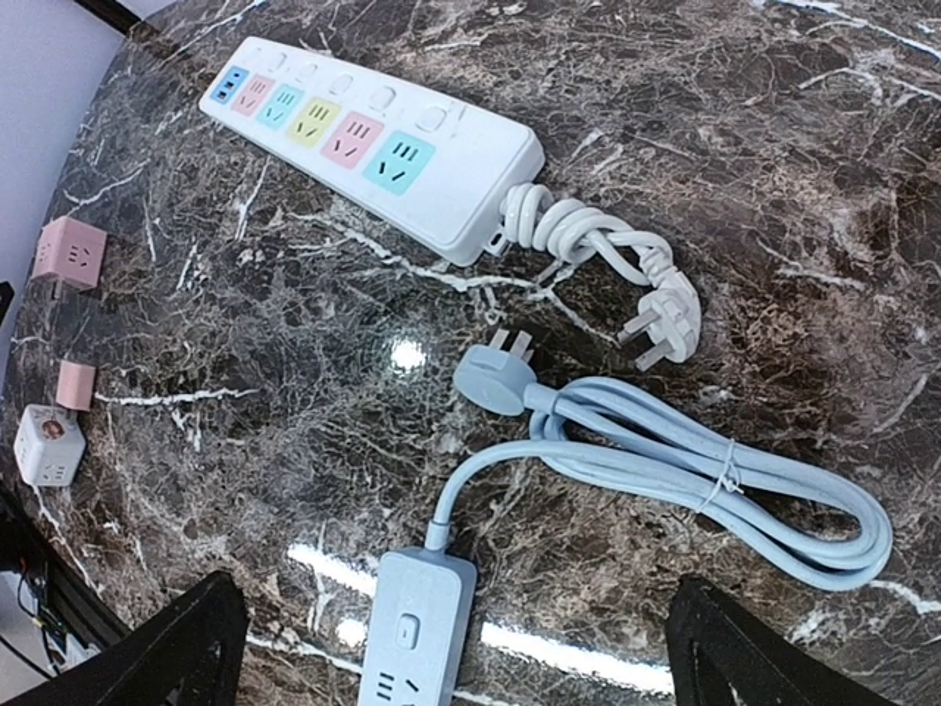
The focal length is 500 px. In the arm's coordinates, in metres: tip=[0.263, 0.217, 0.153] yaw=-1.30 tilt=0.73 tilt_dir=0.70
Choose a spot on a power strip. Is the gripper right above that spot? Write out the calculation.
Power strip: at (422, 158)
Going straight down, the gripper lands at: (566, 522)
Error right in the image ≈ -0.062 m
Error up in the image ≈ 0.185 m
Image right, in the arm's axes = (cos(yaw), sin(yaw)) = (cos(-1.30), sin(-1.30)) = (0.267, -0.964)
Image up, in the arm's axes = (-sin(yaw), cos(yaw)) = (0.964, 0.267)
Move = error right × image right + error up × image up = -0.062 × (0.267, -0.964) + 0.185 × (0.964, 0.267) = (0.162, 0.109) m
New position = tip + move = (0.263, 0.217) + (0.162, 0.109) = (0.425, 0.326) m
Length of the move = √(0.162² + 0.109²) = 0.195 m
Lined up (within 0.02 m)? 0.195 ≥ 0.02, so no
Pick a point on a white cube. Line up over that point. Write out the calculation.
White cube: at (50, 440)
Going straight down, the gripper lands at: (566, 522)
Error right in the image ≈ -0.429 m
Error up in the image ≈ 0.028 m
Image right, in the arm's axes = (cos(yaw), sin(yaw)) = (cos(-1.30), sin(-1.30)) = (0.267, -0.964)
Image up, in the arm's axes = (-sin(yaw), cos(yaw)) = (0.964, 0.267)
Move = error right × image right + error up × image up = -0.429 × (0.267, -0.964) + 0.028 × (0.964, 0.267) = (-0.088, 0.421) m
New position = tip + move = (0.263, 0.217) + (-0.088, 0.421) = (0.175, 0.638) m
Length of the move = √((-0.088)² + 0.421²) = 0.430 m
Lined up already (within 0.02 m)? 0.430 ≥ 0.02, so no
